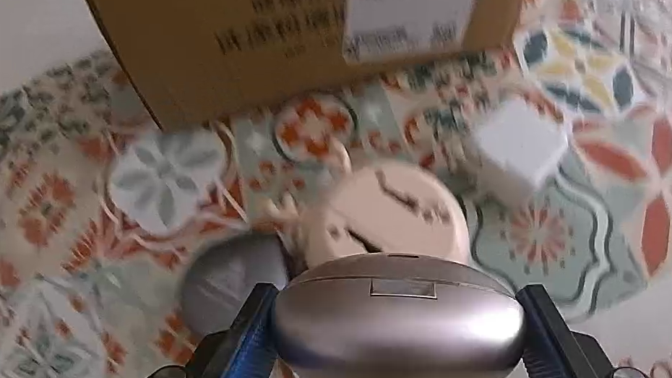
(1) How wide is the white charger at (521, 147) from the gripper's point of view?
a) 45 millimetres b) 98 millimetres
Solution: a) 45 millimetres
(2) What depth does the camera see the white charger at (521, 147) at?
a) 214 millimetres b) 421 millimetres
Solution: a) 214 millimetres
